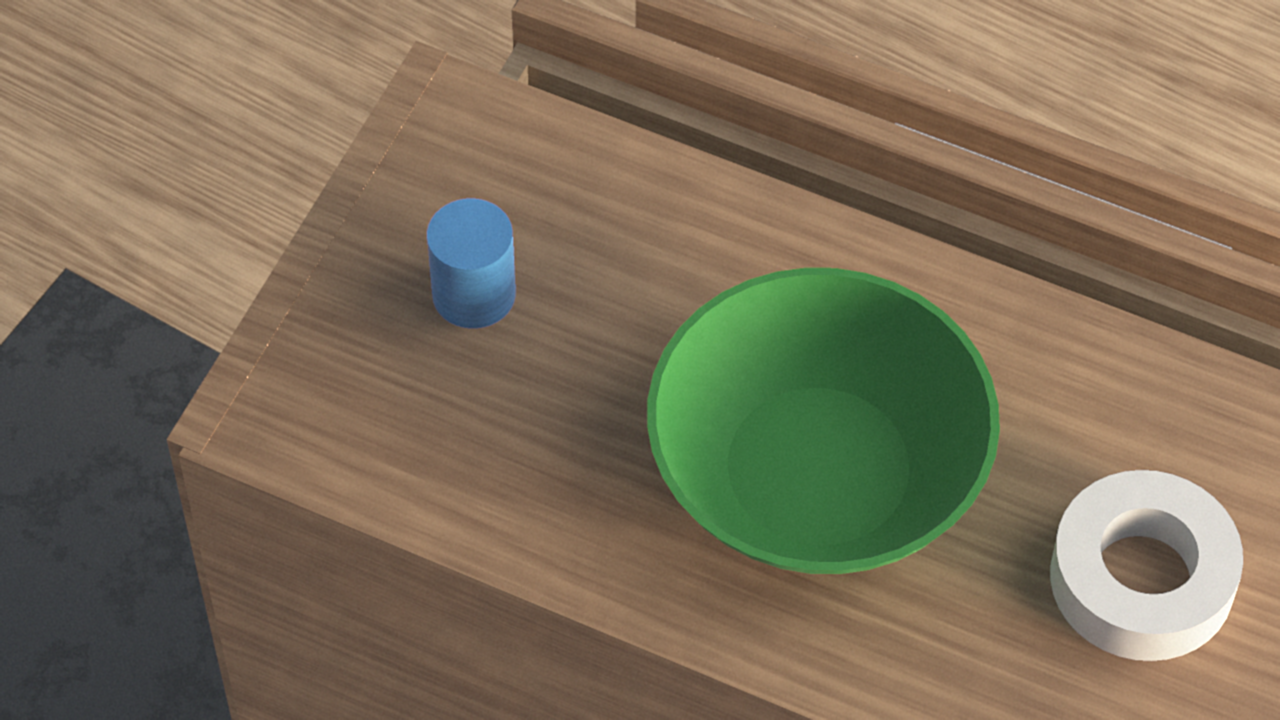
Tell me if the spot at x=1154, y=692 is nearer to the camera than 20 inches. Yes or no?
=> No
Checking: how far is the bowl at x=823, y=420 from my camera right now? Answer in a sentence.
=> It's roughly 44.5 inches from the lens.
How far from the camera would you say the cylinder at x=471, y=263 is? Tell me briefly.
=> Around 44.2 inches.
What's the distance from my viewpoint to the spot at x=521, y=667? Tell me briefly.
=> 45.0 inches, roughly.
Quick check: how far is the bowl at x=823, y=420 from the cylinder at x=471, y=263? Tell me briefly.
=> Best guess: 5.1 inches.
In this image, is the spot at x=958, y=540 over 20 inches away from the camera? Yes or no?
=> Yes
Who's farther from the camera here, the spot at x=1054, y=177 or the spot at x=639, y=407? Answer in a sentence.
=> The spot at x=1054, y=177 lies farther out.
Between the spot at x=316, y=79 and the spot at x=639, y=407, how far is it? Tell me briefly.
=> Somewhere around 74.4 inches.
